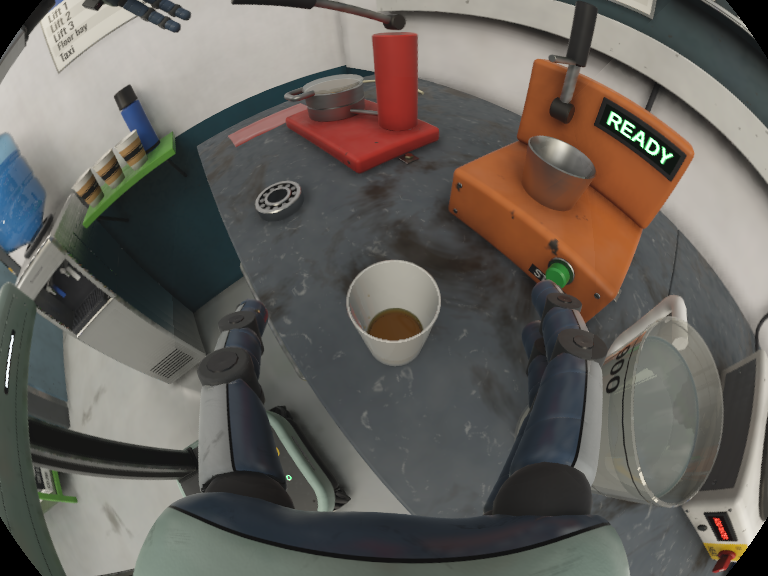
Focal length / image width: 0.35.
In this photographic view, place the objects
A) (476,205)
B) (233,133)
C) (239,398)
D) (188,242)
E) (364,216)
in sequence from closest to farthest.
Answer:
(239,398), (476,205), (364,216), (233,133), (188,242)

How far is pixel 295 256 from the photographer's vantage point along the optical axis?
31.0 centimetres

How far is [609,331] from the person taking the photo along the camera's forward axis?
0.233 meters

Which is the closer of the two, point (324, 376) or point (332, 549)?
point (332, 549)

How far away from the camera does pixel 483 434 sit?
198 millimetres

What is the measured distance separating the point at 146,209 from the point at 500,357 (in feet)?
4.185

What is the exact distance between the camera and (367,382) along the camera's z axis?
230mm

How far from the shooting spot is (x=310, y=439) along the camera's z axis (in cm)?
95.4

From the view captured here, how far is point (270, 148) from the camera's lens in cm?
46.8

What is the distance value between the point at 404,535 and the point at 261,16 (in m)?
1.221

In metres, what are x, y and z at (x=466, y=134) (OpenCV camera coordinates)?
(0.162, -0.301, 0.452)

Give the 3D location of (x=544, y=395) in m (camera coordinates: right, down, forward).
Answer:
(0.038, 0.026, 0.053)

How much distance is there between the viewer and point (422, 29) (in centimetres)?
53.9

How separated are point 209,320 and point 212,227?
1.722 ft

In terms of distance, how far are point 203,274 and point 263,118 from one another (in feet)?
3.159

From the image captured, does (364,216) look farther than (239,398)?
Yes

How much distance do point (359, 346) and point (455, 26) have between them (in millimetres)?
820

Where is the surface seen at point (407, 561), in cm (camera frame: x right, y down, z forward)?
(0.3, 3.1, 1.9)

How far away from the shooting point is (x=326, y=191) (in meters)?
0.371

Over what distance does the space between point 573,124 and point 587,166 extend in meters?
0.067

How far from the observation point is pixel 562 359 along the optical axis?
2.37 inches

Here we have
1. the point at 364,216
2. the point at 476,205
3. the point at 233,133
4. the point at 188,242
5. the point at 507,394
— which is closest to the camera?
the point at 507,394

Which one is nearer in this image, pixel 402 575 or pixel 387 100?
pixel 402 575
